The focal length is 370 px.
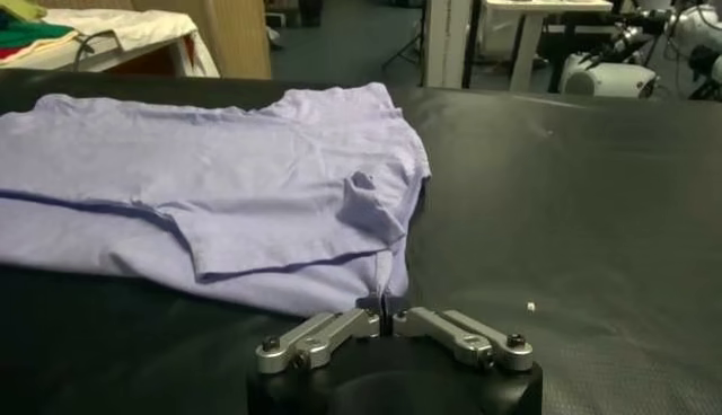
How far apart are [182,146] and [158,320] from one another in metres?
0.24

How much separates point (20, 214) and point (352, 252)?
0.985ft

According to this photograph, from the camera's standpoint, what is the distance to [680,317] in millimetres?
235

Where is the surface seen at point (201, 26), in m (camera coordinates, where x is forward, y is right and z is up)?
(2.042, -0.898, 1.038)

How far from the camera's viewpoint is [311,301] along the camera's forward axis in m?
0.26

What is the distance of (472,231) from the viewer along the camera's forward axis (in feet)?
1.00

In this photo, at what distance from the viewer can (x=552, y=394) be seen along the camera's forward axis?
0.20m

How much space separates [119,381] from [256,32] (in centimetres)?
263.8

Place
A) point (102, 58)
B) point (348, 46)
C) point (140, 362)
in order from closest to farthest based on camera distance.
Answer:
point (140, 362) → point (102, 58) → point (348, 46)

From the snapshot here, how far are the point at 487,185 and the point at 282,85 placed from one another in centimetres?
37.4

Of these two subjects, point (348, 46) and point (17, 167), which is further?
point (348, 46)

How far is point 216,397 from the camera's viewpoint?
0.670ft

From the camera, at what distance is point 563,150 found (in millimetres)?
406

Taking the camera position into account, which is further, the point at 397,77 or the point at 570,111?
the point at 397,77

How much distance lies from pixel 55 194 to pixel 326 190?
25.0cm

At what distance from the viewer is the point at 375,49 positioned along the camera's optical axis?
147.51 inches

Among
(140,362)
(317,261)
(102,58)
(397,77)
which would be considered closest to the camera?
(140,362)

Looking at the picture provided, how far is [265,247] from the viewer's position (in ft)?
0.94

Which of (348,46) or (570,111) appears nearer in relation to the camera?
(570,111)

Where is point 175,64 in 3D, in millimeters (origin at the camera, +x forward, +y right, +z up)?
(1180, -602, 477)

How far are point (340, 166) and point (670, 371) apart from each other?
0.964 ft

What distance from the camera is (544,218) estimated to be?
0.32 meters

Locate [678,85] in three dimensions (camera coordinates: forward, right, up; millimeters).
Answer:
(2656, 2279, 929)
